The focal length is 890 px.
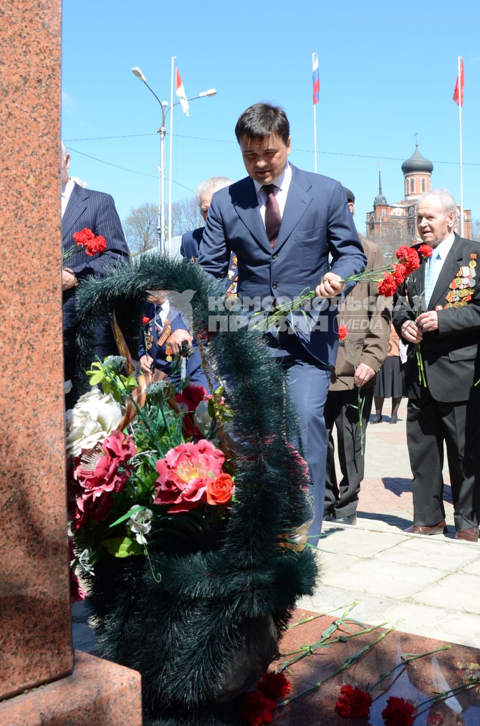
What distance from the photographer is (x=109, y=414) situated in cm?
246

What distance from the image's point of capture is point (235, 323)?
2435 mm

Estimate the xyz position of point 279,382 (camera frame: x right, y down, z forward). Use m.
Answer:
(0.11, 0.05, 2.45)

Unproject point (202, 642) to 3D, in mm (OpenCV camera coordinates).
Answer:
(-94, 710, 2322)

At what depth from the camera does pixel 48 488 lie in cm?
177

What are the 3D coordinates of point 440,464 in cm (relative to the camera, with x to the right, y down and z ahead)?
(128, 64, 565)

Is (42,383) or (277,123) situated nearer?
(42,383)

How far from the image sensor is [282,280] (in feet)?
13.5

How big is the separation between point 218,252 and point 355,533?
2068mm

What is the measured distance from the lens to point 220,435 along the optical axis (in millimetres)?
2489

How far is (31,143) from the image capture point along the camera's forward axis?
1.69 metres

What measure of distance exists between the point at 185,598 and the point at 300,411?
1.97 m

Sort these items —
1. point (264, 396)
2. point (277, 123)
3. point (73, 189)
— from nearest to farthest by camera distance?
point (264, 396) < point (277, 123) < point (73, 189)

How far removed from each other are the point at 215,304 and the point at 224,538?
624mm

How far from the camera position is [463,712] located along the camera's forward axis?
2629mm

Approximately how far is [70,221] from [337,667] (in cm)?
275

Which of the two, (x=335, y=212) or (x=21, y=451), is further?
(x=335, y=212)

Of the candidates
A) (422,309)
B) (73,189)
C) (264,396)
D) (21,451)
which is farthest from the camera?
(422,309)

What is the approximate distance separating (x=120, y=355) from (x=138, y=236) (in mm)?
44764

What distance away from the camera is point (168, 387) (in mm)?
2714

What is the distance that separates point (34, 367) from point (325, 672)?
169cm

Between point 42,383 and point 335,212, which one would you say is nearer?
point 42,383

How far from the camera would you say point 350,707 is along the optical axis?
258 cm
